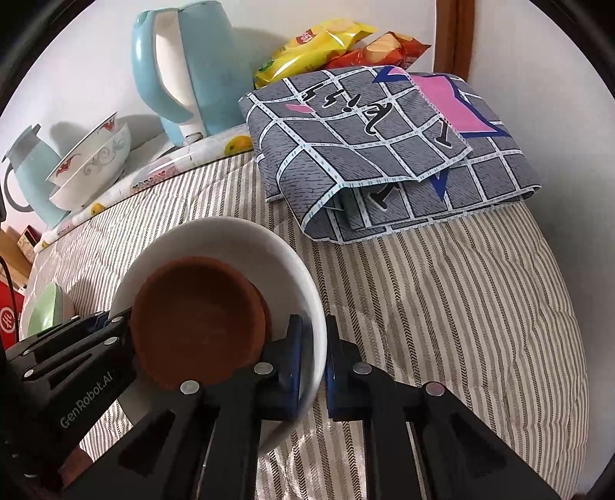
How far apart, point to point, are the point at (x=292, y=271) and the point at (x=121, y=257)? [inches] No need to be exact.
Roughly 9 in.
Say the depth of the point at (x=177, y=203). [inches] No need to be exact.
About 9 in from the camera.
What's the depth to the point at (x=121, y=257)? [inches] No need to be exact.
Roughly 8 in from the viewpoint.
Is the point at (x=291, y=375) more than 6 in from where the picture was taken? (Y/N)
N
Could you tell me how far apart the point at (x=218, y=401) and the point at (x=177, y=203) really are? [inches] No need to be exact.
Roughly 9 in.
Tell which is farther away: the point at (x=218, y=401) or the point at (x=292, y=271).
The farther one is the point at (x=292, y=271).
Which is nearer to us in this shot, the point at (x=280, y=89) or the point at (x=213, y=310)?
The nearer one is the point at (x=213, y=310).
